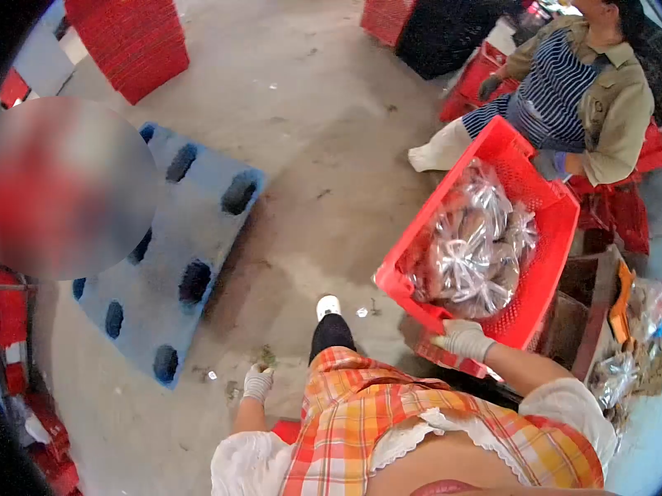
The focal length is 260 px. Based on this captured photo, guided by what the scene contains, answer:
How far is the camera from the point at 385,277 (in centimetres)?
48.1

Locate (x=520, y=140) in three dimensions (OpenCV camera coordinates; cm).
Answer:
(54.4, -31.8, 53.8)

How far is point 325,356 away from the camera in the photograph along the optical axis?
64.0 centimetres

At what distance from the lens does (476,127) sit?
817mm

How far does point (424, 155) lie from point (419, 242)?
79.7cm

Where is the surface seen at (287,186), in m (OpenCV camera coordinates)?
(-0.238, -0.329, 1.316)

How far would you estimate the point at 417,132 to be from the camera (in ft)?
4.361

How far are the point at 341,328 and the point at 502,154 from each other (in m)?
0.856

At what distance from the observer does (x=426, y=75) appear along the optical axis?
1332mm

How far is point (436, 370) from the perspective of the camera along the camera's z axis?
3.519 feet

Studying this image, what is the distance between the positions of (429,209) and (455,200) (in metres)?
0.149

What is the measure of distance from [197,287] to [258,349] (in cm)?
44.7

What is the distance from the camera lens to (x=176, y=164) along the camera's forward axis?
1.070 meters

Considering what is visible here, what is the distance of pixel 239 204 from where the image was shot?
1.097 metres

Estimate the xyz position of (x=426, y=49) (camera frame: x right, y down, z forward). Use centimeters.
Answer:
(63.3, -142.0, 129.5)

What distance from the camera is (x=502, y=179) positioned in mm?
666

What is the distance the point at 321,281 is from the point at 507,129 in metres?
1.014

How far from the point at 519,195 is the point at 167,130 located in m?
1.655
